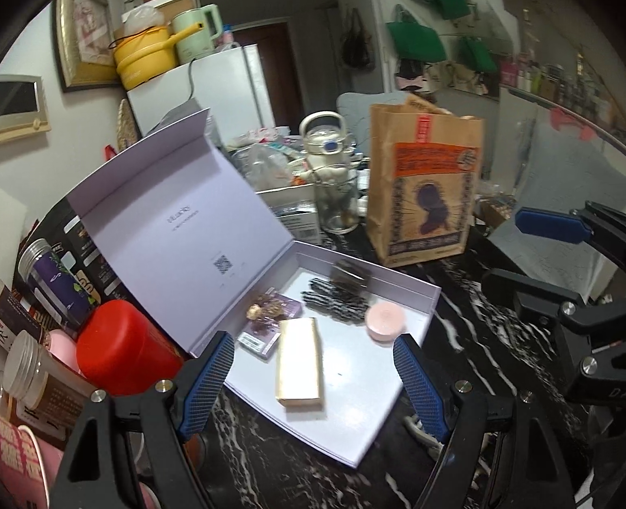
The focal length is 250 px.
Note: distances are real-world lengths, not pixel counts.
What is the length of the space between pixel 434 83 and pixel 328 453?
2331 mm

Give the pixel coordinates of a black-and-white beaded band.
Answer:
[332, 304]

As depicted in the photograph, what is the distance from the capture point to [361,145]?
2.554 feet

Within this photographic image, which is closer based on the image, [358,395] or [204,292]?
[358,395]

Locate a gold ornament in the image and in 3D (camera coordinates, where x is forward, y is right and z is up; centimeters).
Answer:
(272, 314), at (31.1, -5.3, -7.7)

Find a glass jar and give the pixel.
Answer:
(336, 197)

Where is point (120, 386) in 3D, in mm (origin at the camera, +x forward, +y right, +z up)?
(159, -185, -123)

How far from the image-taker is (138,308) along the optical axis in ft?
0.800

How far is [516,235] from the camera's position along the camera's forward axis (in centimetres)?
65.1

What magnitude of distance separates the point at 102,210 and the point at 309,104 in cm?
376.6

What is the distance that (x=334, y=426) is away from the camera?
0.726ft

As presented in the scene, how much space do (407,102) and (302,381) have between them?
0.357 metres

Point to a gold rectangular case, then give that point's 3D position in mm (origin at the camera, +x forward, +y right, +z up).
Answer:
[298, 363], at (247, -16, -116)

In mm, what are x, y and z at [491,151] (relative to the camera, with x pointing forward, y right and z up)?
(1569, 1492, 890)

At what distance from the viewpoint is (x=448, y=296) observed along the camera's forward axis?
1.062 feet

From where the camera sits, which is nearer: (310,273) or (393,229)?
(393,229)

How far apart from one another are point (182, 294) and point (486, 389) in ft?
1.268

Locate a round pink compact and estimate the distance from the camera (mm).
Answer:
(385,320), 289 mm

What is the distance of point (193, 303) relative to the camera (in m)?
0.271

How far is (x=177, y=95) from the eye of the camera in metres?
0.664

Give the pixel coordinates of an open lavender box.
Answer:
[418,335]

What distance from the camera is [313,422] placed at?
227 millimetres
